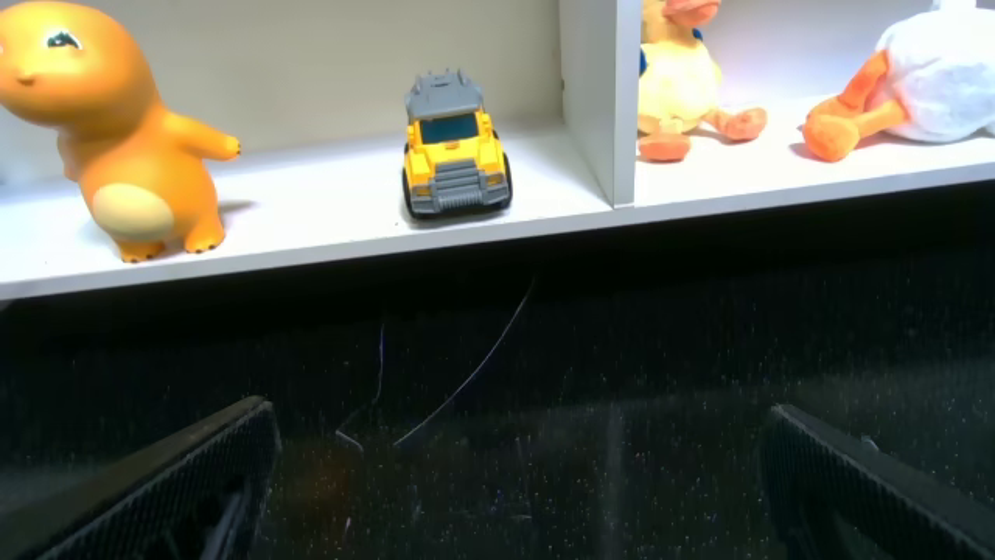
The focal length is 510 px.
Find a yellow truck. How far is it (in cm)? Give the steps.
Position in the image: (457, 170)
Endpoints: (405, 147), (497, 138)
Size in pixels = √((497 − 405)² + (147 − 138)²) = 92 px
Real size ≈ 5.5 cm
Distance from the camera = focal length × real size ÷ size in pixels = 510 × 5.5 ÷ 92 = 30.5 cm
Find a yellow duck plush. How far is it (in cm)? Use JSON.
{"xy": [681, 75], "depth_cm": 32.4}
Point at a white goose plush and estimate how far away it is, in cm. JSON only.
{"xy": [918, 95], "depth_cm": 28.5}
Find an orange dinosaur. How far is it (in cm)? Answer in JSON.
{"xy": [78, 83], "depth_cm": 24.3}
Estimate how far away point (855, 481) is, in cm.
6.7
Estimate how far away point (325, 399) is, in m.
0.331
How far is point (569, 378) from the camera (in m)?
0.322
